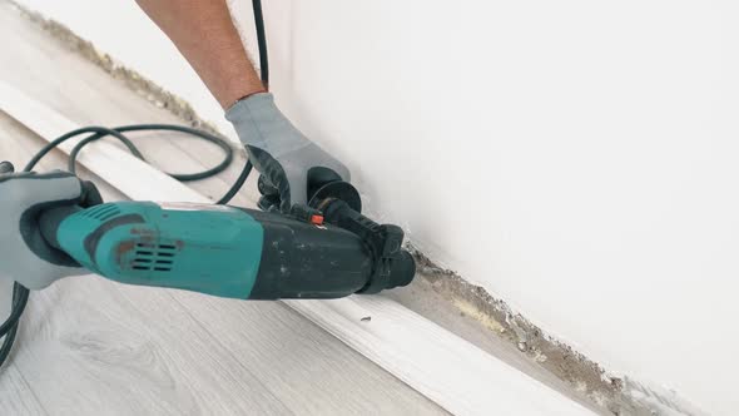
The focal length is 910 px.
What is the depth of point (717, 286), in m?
0.795
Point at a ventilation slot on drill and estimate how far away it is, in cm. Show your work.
Location: (154, 257)
Edge pixels: (134, 258), (173, 256)
Size in pixels = sqrt((173 - 134)^2 + (258 - 256)^2) = 39 px
True size: about 3.3 cm
Depth = focal length * true size / size in pixels = 910 * 3.3 / 39 = 77.0 cm
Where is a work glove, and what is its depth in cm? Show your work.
Location: (281, 152)
Edge pixels: (238, 102), (307, 201)
Size in pixels = sqrt((307 - 238)^2 + (201 - 102)^2) = 121 px
True size: about 13.5 cm
Depth = focal length * true size / size in pixels = 910 * 13.5 / 121 = 101.5 cm
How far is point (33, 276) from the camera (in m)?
0.807
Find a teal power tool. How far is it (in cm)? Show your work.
Location: (239, 248)
Edge pixels: (44, 237), (412, 260)
Size in pixels = sqrt((412 - 44)^2 + (260 - 237)^2) = 369 px
True size: about 33.4 cm
Depth = focal length * true size / size in pixels = 910 * 33.4 / 369 = 82.4 cm
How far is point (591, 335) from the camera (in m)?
0.926
